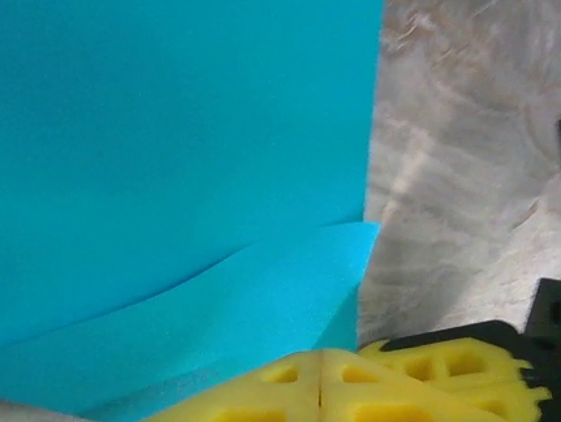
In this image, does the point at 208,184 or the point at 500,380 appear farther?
the point at 500,380

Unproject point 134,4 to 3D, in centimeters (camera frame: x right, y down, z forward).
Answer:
(-2.3, -3.3, 8.1)

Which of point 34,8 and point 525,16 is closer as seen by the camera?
point 34,8

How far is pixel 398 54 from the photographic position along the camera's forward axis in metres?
0.131

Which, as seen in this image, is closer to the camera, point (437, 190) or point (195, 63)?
point (195, 63)

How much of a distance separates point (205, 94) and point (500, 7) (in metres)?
0.116

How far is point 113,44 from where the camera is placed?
0.081 meters

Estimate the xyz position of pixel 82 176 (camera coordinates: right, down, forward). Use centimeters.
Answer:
(-3.2, -0.6, 8.4)

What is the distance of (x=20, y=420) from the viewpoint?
0.298ft

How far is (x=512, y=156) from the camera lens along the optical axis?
0.190 m

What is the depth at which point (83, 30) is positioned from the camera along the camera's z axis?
7.8cm

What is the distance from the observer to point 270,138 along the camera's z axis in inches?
4.19

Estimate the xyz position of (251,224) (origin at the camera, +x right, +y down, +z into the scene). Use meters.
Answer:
(-0.006, 0.003, 0.110)

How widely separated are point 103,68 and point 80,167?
16 mm

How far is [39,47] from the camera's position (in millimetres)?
75

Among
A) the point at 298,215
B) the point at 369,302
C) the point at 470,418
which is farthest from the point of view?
the point at 369,302

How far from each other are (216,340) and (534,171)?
0.160 meters

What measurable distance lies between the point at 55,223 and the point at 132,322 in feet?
0.079

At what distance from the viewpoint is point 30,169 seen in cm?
7.8

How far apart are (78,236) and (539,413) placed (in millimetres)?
102

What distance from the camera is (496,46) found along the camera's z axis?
0.533ft

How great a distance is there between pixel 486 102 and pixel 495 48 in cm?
1.8

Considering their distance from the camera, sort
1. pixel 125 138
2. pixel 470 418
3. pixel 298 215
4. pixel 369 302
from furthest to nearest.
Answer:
pixel 369 302 > pixel 298 215 > pixel 125 138 > pixel 470 418
